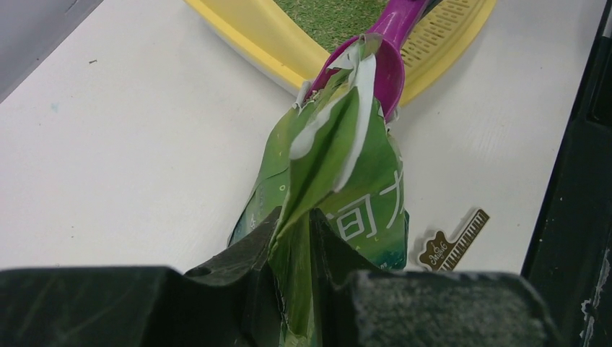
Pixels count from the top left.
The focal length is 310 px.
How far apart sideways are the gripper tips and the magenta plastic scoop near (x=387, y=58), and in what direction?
Right 5 centimeters
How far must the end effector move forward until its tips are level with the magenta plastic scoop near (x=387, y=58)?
About 10 centimeters
